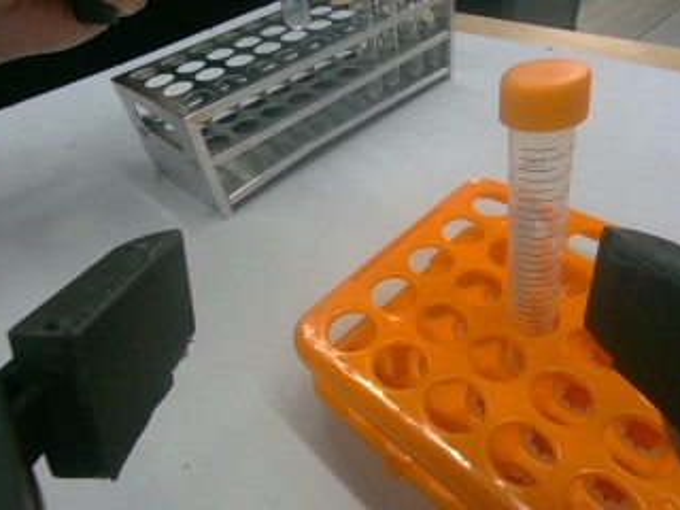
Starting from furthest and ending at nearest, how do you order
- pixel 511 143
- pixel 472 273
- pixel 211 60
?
pixel 211 60, pixel 472 273, pixel 511 143

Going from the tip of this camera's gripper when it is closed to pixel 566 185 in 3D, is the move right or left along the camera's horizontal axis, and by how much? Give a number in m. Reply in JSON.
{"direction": "right", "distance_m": 0.049}

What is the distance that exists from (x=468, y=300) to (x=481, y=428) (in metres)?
0.050

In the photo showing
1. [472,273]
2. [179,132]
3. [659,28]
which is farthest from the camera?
[659,28]

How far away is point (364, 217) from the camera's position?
28.5 cm

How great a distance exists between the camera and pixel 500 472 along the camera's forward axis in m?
0.127

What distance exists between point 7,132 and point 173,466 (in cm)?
41.9

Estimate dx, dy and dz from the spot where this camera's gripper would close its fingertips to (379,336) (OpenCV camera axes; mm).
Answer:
(1, 22, 49)

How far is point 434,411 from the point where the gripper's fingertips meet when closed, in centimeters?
5.3

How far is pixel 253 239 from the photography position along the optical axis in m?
0.286

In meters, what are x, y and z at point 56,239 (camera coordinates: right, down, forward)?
(-0.191, -0.011, 0.316)

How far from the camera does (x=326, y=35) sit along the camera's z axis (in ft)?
1.037

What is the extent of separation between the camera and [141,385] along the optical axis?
77 mm

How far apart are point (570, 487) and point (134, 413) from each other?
0.358ft

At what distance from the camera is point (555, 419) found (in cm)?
13.3

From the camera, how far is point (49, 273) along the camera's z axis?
29.1 cm

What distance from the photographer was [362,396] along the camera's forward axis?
14.8cm

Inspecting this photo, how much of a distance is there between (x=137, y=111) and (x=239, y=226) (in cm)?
11.2

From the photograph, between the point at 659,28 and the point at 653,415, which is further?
the point at 659,28

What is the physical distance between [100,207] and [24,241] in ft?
0.173

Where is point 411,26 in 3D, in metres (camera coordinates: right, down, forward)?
(0.055, -0.177, 0.354)

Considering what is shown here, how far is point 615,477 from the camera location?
118mm

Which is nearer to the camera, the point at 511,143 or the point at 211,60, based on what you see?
the point at 511,143

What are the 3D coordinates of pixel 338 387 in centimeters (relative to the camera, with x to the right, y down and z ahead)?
(0.0, 4.4, 15.5)

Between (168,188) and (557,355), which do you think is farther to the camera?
(168,188)

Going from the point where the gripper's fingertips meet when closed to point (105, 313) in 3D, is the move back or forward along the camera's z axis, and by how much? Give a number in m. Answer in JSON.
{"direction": "back", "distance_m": 0.043}

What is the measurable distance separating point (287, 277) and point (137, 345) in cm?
18.1
